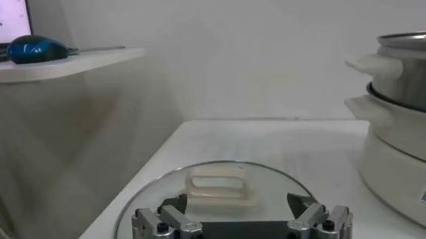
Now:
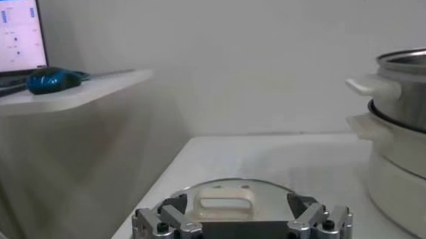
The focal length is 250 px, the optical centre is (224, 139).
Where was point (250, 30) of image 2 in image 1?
[247, 10]
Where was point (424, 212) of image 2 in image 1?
[419, 194]
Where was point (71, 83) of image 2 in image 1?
[57, 55]
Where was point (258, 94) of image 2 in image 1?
[254, 77]
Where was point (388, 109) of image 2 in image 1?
[388, 88]
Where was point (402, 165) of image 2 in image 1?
[399, 147]
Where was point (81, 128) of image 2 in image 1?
[69, 108]
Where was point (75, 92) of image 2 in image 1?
[61, 62]
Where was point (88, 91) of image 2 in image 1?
[76, 62]
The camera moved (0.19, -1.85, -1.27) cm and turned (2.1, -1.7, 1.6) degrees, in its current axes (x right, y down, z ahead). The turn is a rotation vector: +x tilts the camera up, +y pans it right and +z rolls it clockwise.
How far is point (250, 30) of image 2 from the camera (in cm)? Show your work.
In image 1: (247, 10)
Lens distortion: small
Corrected for the turn = (247, 10) rotated by (-2.1, 1.7, -1.6) degrees = (251, 20)
Disparity in y = 20 - 30 = -10 px
Pixels from centre = 20 - 139 = -119 px
Depth = (focal length * move down - pixels from centre * move ahead) / disparity = (250 * (-1.85) - (-119) * (-1.27)) / (-10) = (-462.5 - 151.13) / (-10) = -613.63 / (-10) = 61.4 cm
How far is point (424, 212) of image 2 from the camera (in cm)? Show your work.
In image 1: (419, 194)
Lens distortion: small
Corrected for the turn = (419, 194) rotated by (-2.1, 1.7, -1.6) degrees = (435, 199)
Disparity in y = 199 - 212 = -13 px
Pixels from centre = 199 - 139 = 60 px
Depth = (focal length * move down - pixels from centre * move ahead) / disparity = (250 * (-1.85) - 60 * (-1.27)) / (-13) = (-462.5 - (-76.2)) / (-13) = -386.3 / (-13) = 29.7 cm
